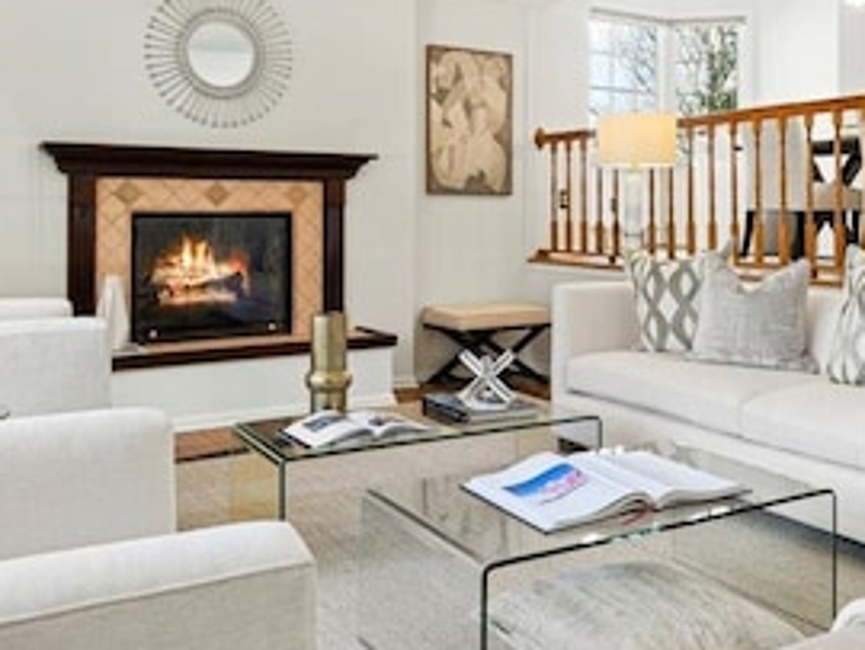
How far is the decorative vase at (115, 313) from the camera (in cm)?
438.9
